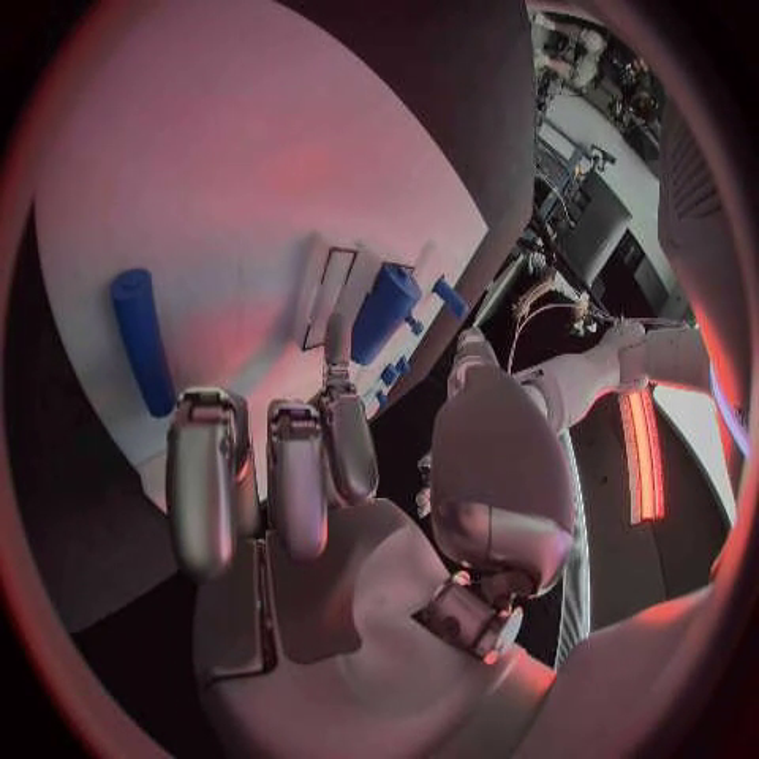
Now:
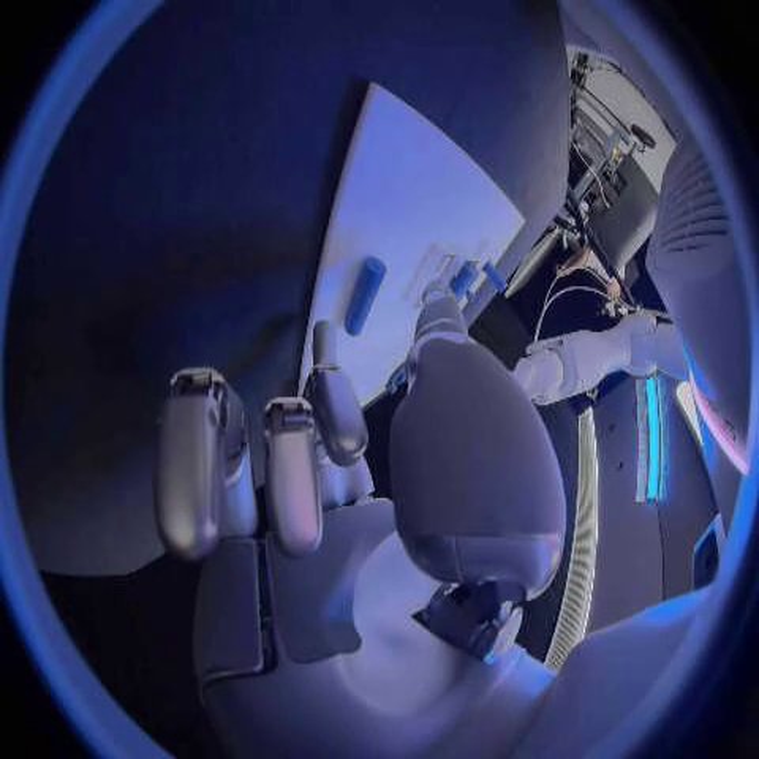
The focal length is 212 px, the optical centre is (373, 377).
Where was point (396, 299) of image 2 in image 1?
[264, 340]
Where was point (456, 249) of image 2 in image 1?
[375, 248]
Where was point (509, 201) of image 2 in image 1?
[463, 185]
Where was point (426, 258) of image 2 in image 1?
[305, 261]
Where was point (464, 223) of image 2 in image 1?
[378, 197]
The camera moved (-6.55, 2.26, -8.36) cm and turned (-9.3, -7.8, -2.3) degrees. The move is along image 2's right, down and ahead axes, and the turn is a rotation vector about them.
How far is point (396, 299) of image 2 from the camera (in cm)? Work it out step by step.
Same point in image 1: (264, 340)
Lens distortion: too large to triangulate
Estimated depth ≈ 19.4 cm
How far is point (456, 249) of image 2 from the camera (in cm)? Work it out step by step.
Same point in image 1: (375, 248)
Lens distortion: too large to triangulate
Estimated depth ≈ 19.5 cm
